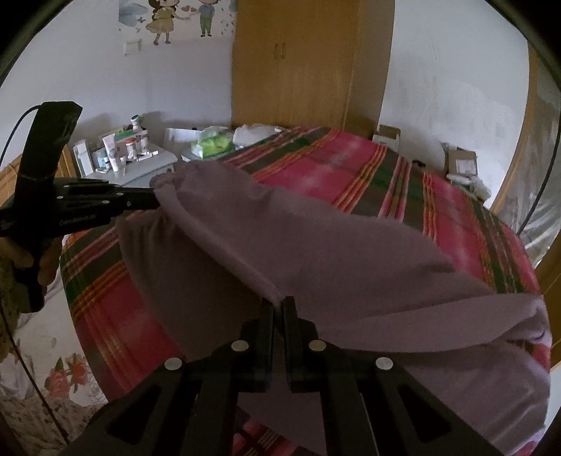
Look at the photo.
* **real distance the surface at <120, 175> to the wooden wardrobe at pixel <309, 63> (millimetres):** 945
* **farther from lens, the wooden wardrobe at pixel <309, 63> or the surface at <245, 82>:** surface at <245, 82>
* **the surface at <120, 175> z distance from camera (millimetres):** 597
* **the surface at <196, 179> depth beyond the surface at <316, 273> (millimetres):** 65
* **the surface at <227, 81> distance to camera (millimetres):** 1069
